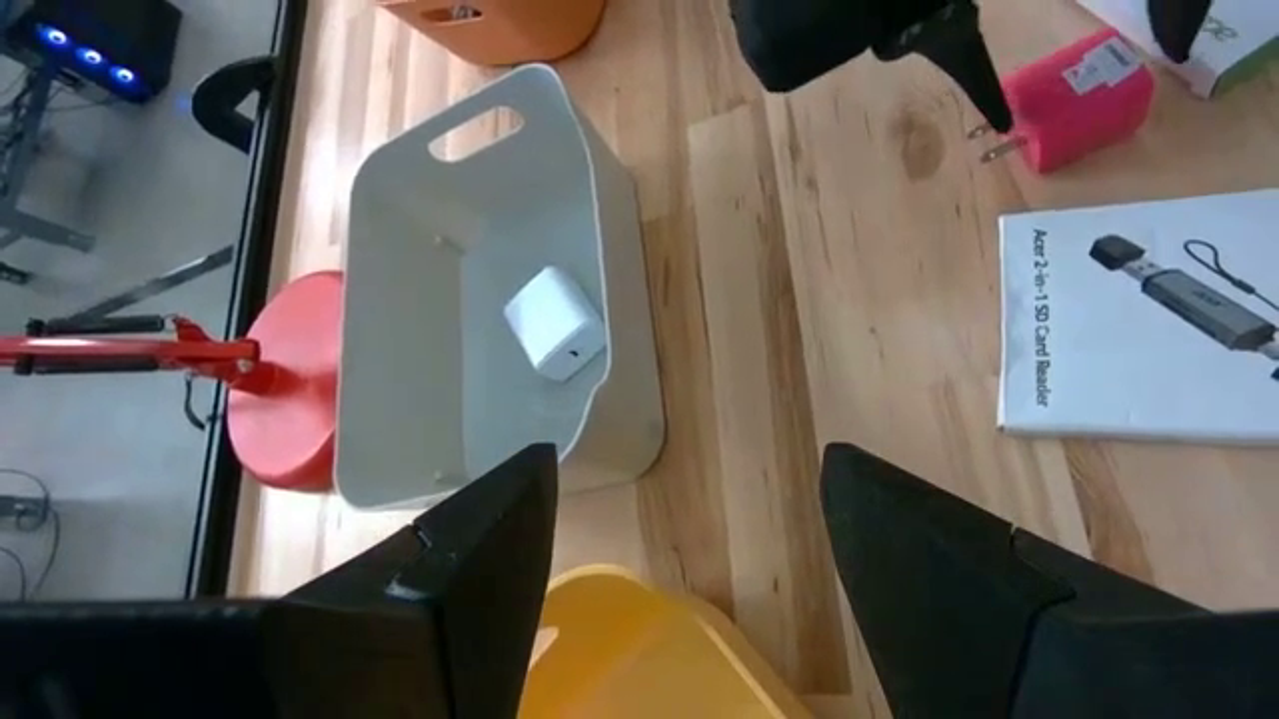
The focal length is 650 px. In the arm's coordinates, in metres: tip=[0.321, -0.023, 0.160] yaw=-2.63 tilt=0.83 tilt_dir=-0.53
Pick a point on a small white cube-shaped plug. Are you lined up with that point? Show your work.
Small white cube-shaped plug: pixel (554, 326)
Going straight down, the gripper lands at: (886, 544)
Gap right in the image ≈ -0.142 m
Gap up in the image ≈ 0.109 m
Image right, in the arm's axes = (cos(yaw), sin(yaw)) = (cos(-2.63), sin(-2.63)) = (-0.872, -0.490)
Image up, in the arm's axes = (-sin(yaw), cos(yaw)) = (0.490, -0.872)
Move = gap right × image right + gap up × image up = -0.142 × (-0.872, -0.490) + 0.109 × (0.490, -0.872) = (0.177, -0.025) m
Target = tip + move = (0.321, -0.023) + (0.177, -0.025) = (0.498, -0.048) m
Length of the move = √(0.177² + (-0.025)²) = 0.179 m
Lined up (within 0.02 m)? 0.179 ≥ 0.02, so no
